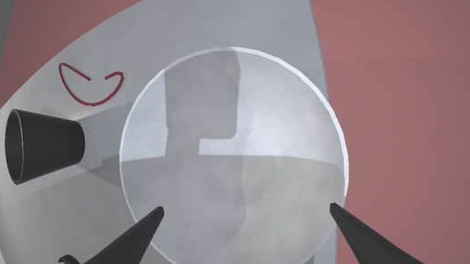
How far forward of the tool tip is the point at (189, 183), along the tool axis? 94 mm
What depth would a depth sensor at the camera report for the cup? 171 mm
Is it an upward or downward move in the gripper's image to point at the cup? up
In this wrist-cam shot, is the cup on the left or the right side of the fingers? left
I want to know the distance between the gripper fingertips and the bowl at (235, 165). 88 mm
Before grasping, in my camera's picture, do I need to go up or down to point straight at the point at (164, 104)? up
